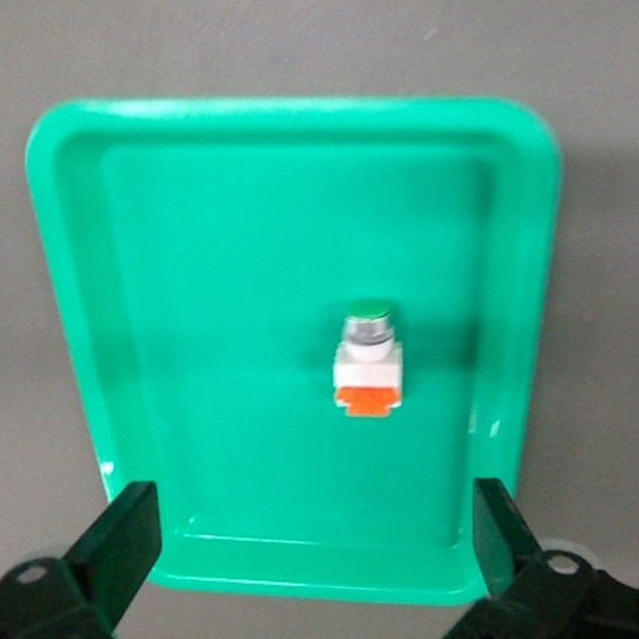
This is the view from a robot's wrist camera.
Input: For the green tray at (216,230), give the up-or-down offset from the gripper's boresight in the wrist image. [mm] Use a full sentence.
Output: In the gripper's frame, the green tray's up/down displacement from the approach line is 96 millimetres up.
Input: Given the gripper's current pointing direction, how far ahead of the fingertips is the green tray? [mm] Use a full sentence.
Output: Ignoring sideways offset, the green tray is ahead of the fingertips along the approach axis by 149 millimetres.
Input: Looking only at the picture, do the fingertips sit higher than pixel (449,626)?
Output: Yes.
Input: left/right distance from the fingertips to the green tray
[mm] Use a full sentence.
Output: The lateral offset of the green tray from the gripper fingertips is 67 millimetres to the left.
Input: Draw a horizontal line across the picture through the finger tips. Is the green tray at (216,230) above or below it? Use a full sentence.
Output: In the picture, the green tray at (216,230) is above the finger tips.
